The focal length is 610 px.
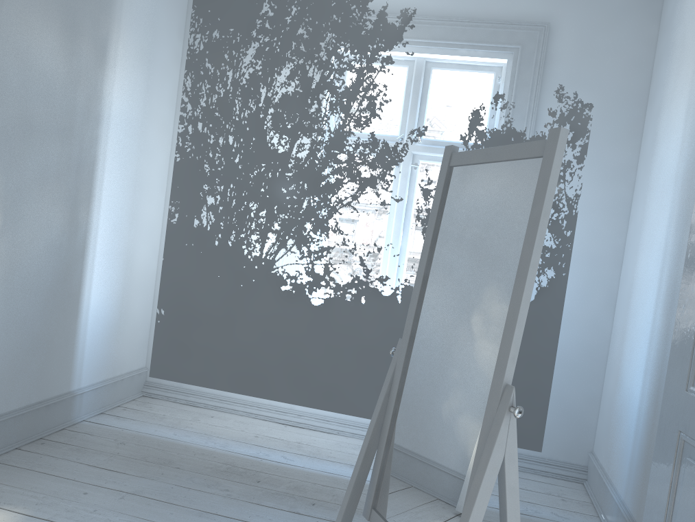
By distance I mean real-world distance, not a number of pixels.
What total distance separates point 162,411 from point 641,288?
2760mm

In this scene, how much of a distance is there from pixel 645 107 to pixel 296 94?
191 cm

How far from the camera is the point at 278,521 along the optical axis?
2470mm

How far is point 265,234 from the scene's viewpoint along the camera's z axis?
10.7ft

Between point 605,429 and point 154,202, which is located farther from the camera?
point 154,202

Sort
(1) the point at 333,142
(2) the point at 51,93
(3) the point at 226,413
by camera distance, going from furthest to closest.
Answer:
1. (3) the point at 226,413
2. (1) the point at 333,142
3. (2) the point at 51,93

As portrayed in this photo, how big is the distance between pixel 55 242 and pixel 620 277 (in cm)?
299

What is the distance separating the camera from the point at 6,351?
9.05 feet

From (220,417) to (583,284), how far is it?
2.29 m

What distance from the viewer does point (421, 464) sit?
1621 millimetres

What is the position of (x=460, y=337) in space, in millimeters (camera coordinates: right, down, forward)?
(295, 199, 1580)

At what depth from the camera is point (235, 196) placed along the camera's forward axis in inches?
130

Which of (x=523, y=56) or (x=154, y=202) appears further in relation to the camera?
(x=154, y=202)

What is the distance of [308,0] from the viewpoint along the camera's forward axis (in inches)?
126

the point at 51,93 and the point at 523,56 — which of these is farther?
the point at 523,56

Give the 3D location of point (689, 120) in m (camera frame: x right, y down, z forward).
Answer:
(1.45, -0.59, 2.59)

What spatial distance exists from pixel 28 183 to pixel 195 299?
1017mm

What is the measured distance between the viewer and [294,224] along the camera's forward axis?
3232 mm

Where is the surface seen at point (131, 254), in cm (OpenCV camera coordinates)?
(-130, -4, 366)

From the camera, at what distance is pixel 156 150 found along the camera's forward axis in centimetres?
378

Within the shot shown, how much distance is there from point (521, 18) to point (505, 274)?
2543mm

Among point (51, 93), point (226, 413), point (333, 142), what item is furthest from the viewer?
point (226, 413)

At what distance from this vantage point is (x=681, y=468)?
167 cm
